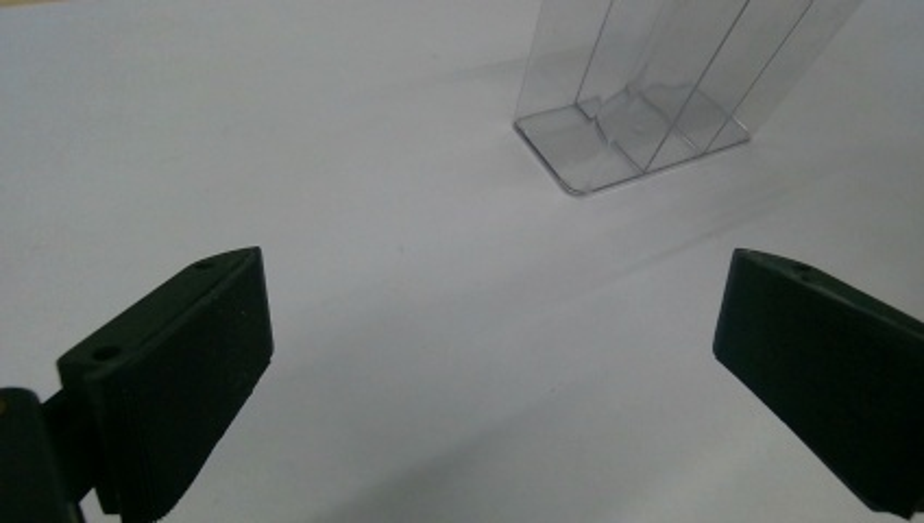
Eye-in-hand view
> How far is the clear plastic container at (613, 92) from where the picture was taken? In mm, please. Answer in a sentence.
The clear plastic container at (613, 92) has a depth from the camera of 185 millimeters.
